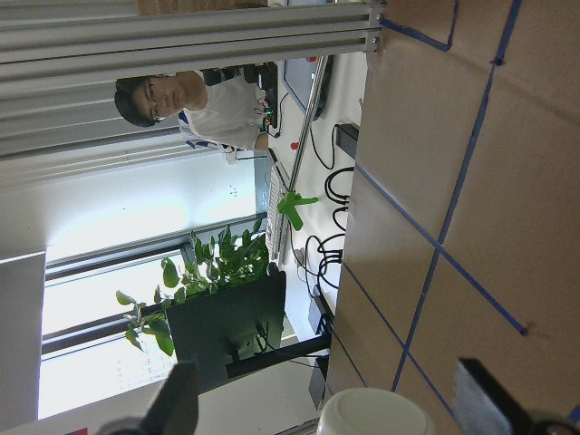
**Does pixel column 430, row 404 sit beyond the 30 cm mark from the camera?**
Yes.

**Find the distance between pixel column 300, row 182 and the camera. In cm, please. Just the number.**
124.7

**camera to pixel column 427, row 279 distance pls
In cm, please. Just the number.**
62.9

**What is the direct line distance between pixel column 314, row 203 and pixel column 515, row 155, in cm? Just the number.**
76.4

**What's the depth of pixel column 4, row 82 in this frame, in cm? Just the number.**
45.0

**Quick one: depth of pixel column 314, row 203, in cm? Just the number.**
118.0

